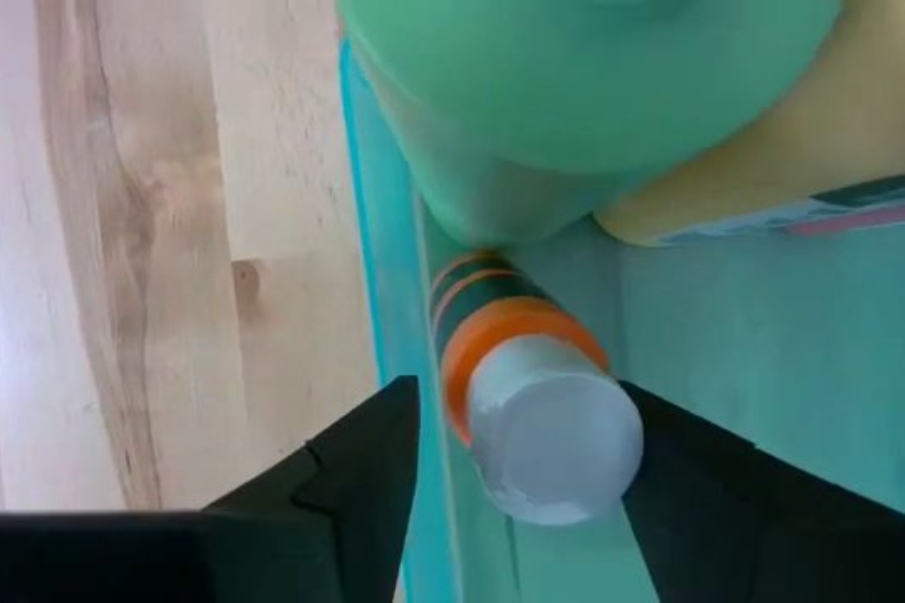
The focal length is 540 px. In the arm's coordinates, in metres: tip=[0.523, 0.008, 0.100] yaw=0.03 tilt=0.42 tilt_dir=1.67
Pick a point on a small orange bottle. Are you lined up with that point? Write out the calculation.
Small orange bottle: pixel (535, 402)
Going straight down, the gripper lands at: (514, 401)
Offset right in the image ≈ 0.001 m
Offset up in the image ≈ 0.003 m
Image right, in the arm's axes = (cos(yaw), sin(yaw)) = (cos(0.03), sin(0.03)) = (1.000, 0.030)
Image up, in the arm's axes = (-sin(yaw), cos(yaw)) = (-0.030, 1.000)
Move = offset right * image right + offset up * image up = 0.001 * (1.000, 0.030) + 0.003 * (-0.030, 1.000) = (0.001, 0.003) m
New position = tip + move = (0.523, 0.008) + (0.001, 0.003) = (0.524, 0.011) m
Distance to move = sqrt(0.001^2 + 0.003^2) = 0.003 m
Lined up (within 0.02 m)? 0.003 < 0.02, so yes
